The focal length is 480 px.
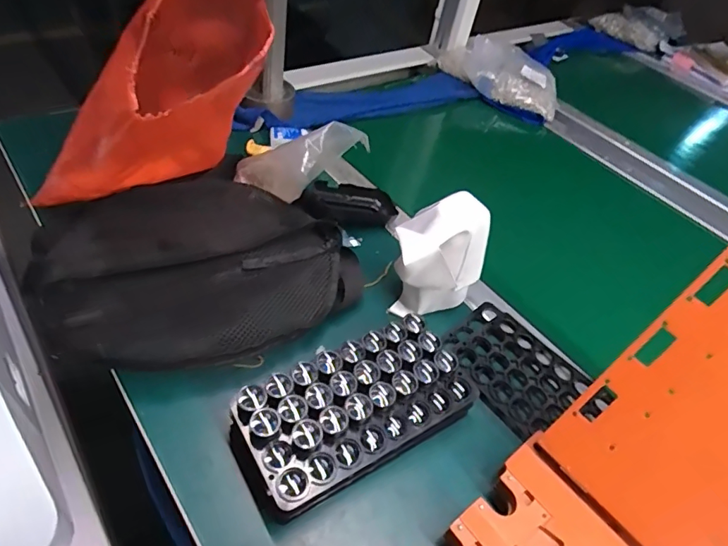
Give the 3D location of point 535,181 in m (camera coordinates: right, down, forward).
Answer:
(0.358, -0.192, 1.014)

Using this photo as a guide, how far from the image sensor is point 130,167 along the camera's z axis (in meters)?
0.461

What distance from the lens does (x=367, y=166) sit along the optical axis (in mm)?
1130

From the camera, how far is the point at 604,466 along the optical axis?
14.58 inches

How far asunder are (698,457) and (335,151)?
1.433 feet

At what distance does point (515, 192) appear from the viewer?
3.483 feet

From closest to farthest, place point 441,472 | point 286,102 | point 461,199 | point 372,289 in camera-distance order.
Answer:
1. point 441,472
2. point 461,199
3. point 372,289
4. point 286,102

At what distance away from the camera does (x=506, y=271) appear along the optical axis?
1.207 m

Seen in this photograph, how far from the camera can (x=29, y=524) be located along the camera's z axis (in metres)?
0.428

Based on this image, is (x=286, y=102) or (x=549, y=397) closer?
(x=549, y=397)

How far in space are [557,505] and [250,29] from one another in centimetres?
54.9

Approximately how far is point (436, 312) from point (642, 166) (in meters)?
0.527

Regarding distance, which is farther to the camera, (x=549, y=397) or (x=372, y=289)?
(x=372, y=289)

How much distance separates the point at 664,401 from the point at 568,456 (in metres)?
0.082

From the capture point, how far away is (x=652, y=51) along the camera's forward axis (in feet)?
3.945

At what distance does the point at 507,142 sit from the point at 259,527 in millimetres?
836

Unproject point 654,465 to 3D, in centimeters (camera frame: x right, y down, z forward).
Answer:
(21.3, 14.1, 35.6)

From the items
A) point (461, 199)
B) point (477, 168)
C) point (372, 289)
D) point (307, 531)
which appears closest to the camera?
point (307, 531)

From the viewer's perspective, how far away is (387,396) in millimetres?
393

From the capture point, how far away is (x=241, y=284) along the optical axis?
0.488m

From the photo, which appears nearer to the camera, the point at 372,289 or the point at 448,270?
the point at 448,270

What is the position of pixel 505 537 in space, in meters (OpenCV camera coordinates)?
(0.103, 0.193, 0.353)

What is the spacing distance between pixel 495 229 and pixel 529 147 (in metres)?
0.253
